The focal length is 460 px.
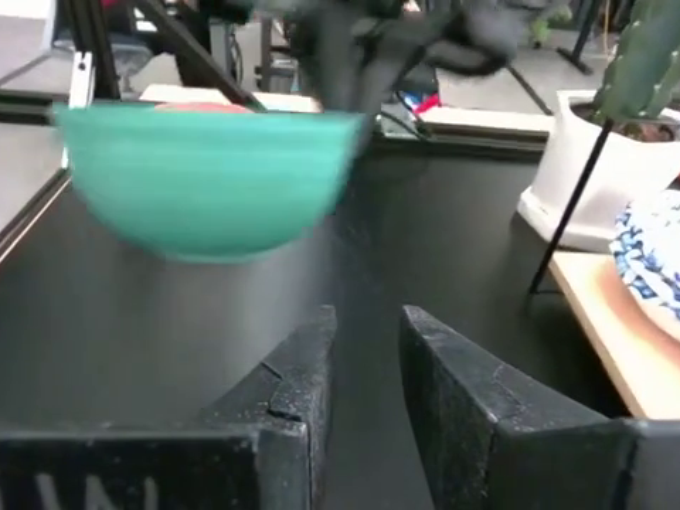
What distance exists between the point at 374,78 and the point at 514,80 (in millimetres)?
3777

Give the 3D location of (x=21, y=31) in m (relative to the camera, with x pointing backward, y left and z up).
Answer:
(-3.384, 2.380, 1.669)

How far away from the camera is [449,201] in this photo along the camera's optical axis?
0.575 meters

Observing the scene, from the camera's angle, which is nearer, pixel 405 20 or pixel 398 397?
pixel 405 20

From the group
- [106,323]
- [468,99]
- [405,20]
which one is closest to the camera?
[405,20]

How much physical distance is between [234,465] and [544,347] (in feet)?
1.362

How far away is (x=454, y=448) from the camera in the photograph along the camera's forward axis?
7.5 centimetres

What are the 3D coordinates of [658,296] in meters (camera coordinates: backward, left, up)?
(-0.327, -0.225, -0.030)

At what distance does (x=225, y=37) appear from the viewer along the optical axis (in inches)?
60.13

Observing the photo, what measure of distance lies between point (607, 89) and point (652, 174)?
9.4 centimetres

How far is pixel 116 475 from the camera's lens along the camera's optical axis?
35mm

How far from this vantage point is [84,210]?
0.496 metres

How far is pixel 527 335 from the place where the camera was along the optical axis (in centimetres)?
41.1

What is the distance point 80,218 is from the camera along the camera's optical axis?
48.4 centimetres

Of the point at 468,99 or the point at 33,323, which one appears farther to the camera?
the point at 468,99

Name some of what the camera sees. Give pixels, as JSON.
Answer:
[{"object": "mat", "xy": [211, 179]}]

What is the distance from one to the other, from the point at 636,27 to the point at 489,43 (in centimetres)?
24.4

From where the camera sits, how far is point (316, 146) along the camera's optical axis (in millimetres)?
182
